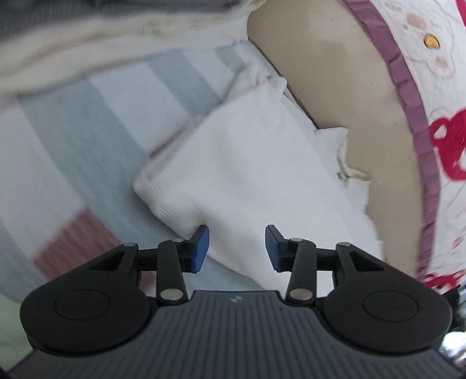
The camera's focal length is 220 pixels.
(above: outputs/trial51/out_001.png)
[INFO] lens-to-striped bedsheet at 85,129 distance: 5.0 inches.
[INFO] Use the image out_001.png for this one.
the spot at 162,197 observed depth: 5.8 inches.
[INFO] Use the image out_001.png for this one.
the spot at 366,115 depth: 15.7 inches.
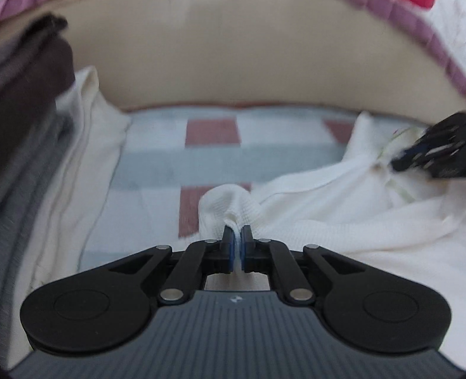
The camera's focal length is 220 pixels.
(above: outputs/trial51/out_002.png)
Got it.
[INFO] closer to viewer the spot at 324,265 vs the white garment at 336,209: The spot at 324,265.
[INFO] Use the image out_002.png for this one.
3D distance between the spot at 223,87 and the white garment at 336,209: 9.7 inches.
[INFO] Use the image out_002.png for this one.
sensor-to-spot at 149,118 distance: 12.1 inches.
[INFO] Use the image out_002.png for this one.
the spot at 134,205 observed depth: 7.9 inches.
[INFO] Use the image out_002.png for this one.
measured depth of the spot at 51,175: 6.1 inches.
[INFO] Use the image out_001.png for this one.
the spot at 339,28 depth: 12.5 inches.
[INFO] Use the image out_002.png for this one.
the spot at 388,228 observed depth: 6.2 inches.
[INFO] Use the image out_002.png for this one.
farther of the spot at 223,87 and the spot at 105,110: The spot at 223,87.
